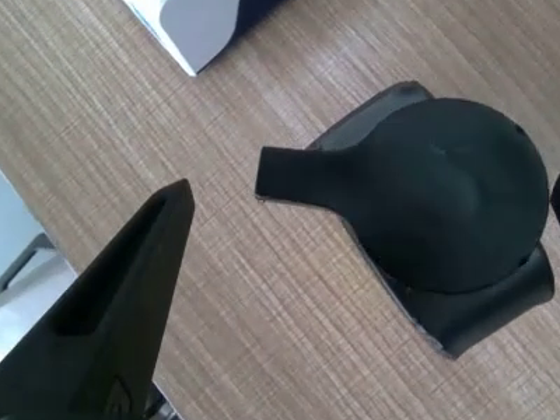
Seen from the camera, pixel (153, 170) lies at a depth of 0.230 metres.
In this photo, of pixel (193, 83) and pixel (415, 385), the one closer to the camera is pixel (415, 385).
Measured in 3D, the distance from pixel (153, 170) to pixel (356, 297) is 0.115 metres.
